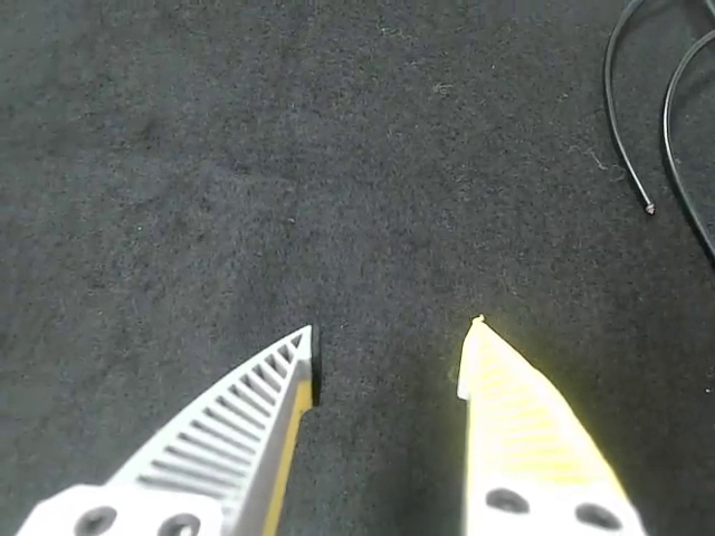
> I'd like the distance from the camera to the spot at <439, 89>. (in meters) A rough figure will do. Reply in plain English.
Approximately 0.22 metres.
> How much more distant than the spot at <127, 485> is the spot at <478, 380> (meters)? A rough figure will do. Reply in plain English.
It's 0.03 metres deeper.
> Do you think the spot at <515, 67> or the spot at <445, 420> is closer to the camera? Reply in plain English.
I'd say the spot at <445, 420>.
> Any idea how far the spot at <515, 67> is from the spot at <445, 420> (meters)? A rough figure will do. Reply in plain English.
They're about 0.15 metres apart.
